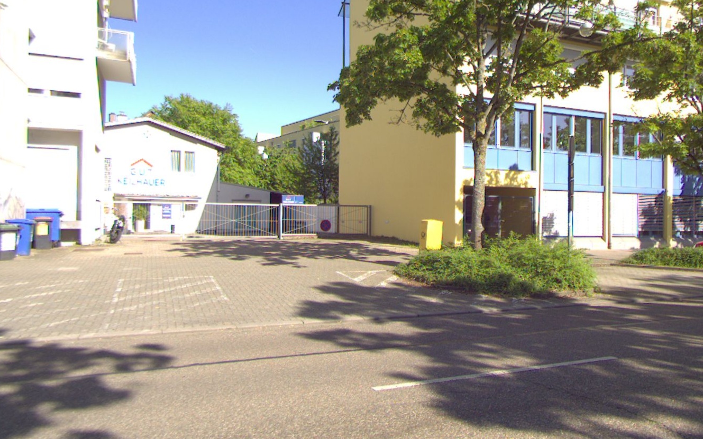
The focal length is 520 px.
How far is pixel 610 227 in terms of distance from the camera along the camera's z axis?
2351 centimetres

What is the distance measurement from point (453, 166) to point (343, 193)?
12.8 m

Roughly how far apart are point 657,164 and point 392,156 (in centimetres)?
1298

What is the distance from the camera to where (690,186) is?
83.4 ft

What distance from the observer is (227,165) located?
49.3 m

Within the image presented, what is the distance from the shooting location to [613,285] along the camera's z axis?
39.2 ft

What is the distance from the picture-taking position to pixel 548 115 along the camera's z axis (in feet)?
72.8

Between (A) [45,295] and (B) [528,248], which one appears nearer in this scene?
(A) [45,295]

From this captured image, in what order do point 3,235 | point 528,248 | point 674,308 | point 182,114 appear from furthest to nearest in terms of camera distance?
point 182,114
point 3,235
point 528,248
point 674,308

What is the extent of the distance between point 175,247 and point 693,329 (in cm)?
1571

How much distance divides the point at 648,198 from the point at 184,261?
21483 millimetres

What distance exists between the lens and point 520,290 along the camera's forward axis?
10669mm

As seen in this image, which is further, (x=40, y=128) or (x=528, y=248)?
(x=40, y=128)

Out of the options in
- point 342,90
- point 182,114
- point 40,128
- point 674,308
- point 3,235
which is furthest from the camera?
point 182,114

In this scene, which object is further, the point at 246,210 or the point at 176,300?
the point at 246,210

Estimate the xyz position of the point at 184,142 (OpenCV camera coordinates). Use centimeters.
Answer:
(-1193, -535, 3804)

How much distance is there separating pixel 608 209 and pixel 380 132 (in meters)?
11.6

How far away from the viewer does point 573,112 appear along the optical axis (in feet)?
74.5

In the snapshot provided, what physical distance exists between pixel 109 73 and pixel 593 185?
22338 millimetres

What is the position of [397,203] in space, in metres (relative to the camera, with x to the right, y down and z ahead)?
(2.24, -0.77, 24.94)

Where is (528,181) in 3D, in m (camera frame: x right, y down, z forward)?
(7.48, -1.55, 21.58)

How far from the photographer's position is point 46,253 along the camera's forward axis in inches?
607

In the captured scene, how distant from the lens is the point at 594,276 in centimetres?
1353
